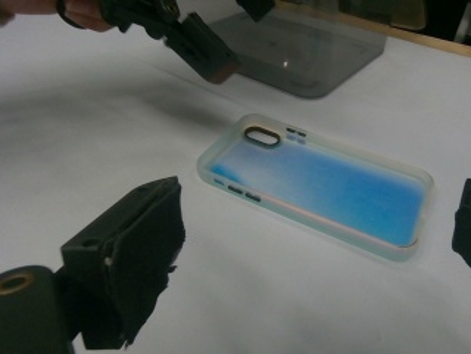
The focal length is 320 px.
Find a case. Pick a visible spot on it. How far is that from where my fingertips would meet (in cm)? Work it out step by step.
Where the fingertips would meet: pixel (310, 195), depth ≈ 11.2 cm
Case: pixel (353, 193), depth ≈ 20.8 cm
Forward = object depth - fingertip depth = 20.8 - 11.2 = 9.6 cm
Right of the fingertips ≈ 3.6 cm
Down from the fingertips ≈ 0.5 cm
Distance = √(forward² + right² + down²) = √(9.6² + 3.6² + 0.5²) = 10.3 cm
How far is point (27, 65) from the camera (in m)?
0.335
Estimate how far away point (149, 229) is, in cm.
6.9
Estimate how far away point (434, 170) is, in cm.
22.9
